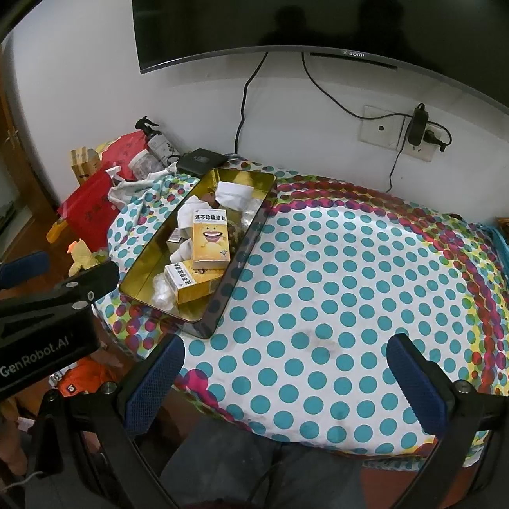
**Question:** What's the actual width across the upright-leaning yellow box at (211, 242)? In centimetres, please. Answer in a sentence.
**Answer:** For the upright-leaning yellow box at (211, 242), the width is 5.0 cm.

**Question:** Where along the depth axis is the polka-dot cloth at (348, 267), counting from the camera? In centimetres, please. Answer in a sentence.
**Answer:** Measured from the camera, the polka-dot cloth at (348, 267) is 39.4 cm away.

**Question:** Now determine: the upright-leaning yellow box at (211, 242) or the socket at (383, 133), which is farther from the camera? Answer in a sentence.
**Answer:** Between the upright-leaning yellow box at (211, 242) and the socket at (383, 133), the greater distance from the camera belongs to the socket.

